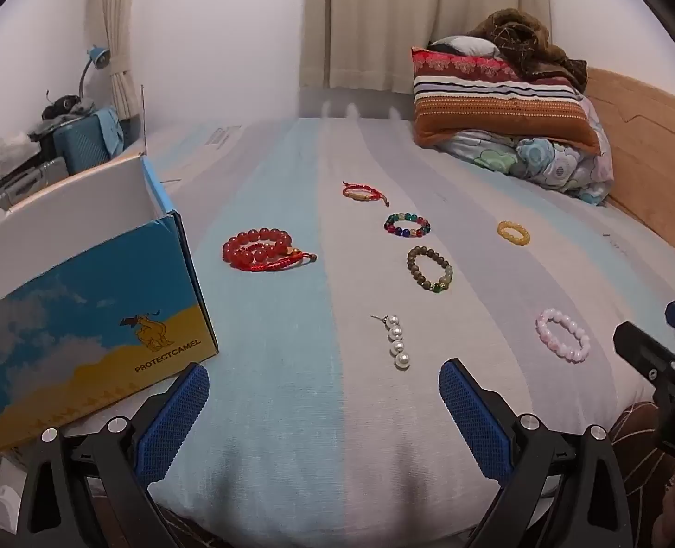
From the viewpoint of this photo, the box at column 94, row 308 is twelve centimetres away.
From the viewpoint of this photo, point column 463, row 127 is eighty centimetres away.
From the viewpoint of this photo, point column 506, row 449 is six centimetres away.
